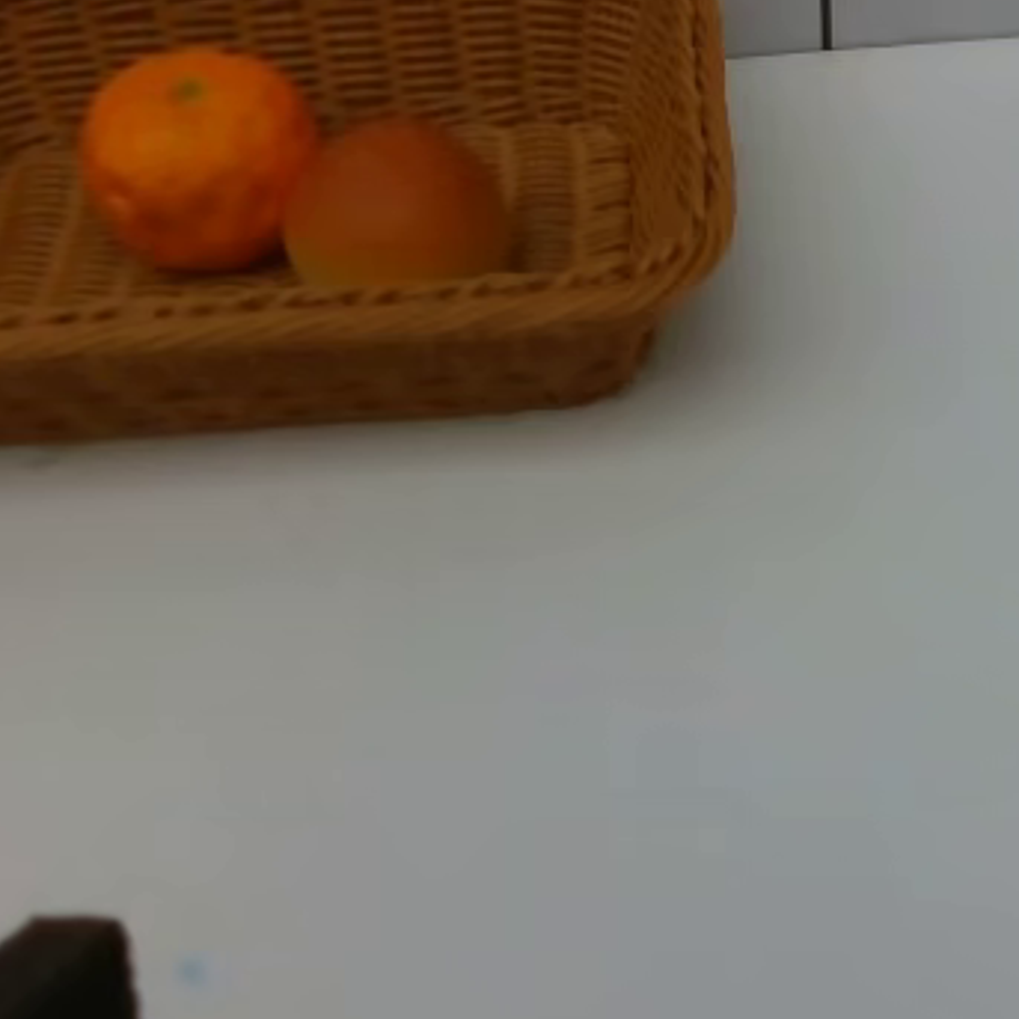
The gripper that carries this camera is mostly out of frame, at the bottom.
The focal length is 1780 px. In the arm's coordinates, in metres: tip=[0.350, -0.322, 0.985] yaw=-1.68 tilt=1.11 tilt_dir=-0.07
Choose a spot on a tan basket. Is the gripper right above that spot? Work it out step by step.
Tan basket: pixel (224, 357)
Where the gripper would land: below the picture
Gap right in the picture ≈ -0.160 m
Gap up in the picture ≈ 0.315 m
Picture right, in the arm's axes = (cos(yaw), sin(yaw)) = (cos(-1.68), sin(-1.68)) = (-0.109, -0.994)
Picture up, in the arm's axes = (-sin(yaw), cos(yaw)) = (0.994, -0.109)
Move = gap right × picture right + gap up × picture up = -0.160 × (-0.109, -0.994) + 0.315 × (0.994, -0.109) = (0.331, 0.125) m
Target = tip + move = (0.350, -0.322) + (0.331, 0.125) = (0.681, -0.197) m
Distance to move = √(0.331² + 0.125²) = 0.354 m
Lined up (within 0.02 m)? 0.354 ≥ 0.02, so no
